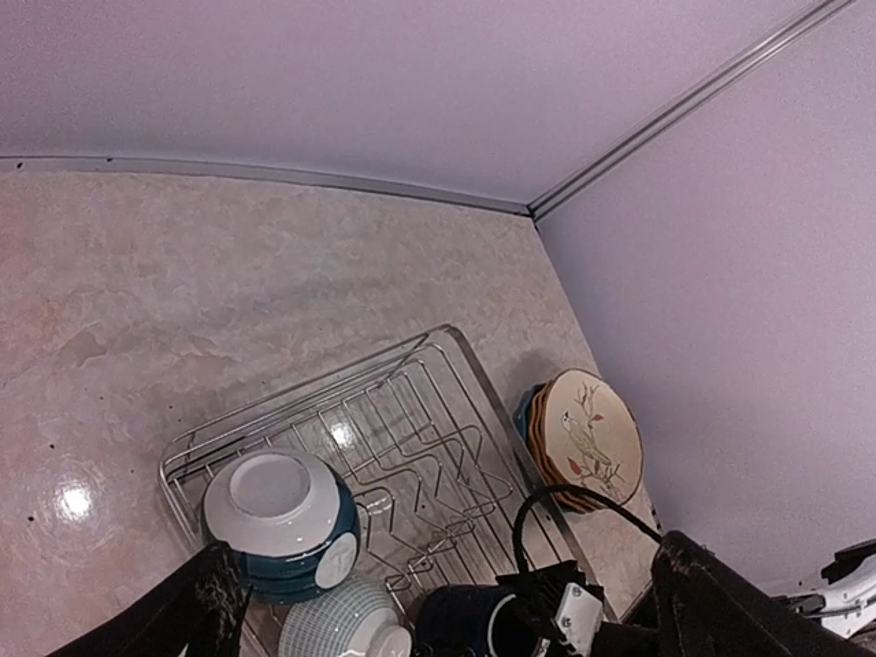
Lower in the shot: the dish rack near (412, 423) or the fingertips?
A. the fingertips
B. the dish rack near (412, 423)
A
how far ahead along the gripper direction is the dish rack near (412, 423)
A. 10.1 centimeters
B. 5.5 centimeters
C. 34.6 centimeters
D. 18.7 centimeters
C
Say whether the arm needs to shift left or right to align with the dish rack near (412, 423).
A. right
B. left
B
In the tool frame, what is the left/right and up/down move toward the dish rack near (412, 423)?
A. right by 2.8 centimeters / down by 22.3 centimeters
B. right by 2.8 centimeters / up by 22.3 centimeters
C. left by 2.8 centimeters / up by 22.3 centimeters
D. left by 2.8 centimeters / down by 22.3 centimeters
D
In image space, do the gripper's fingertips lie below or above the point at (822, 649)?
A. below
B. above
B
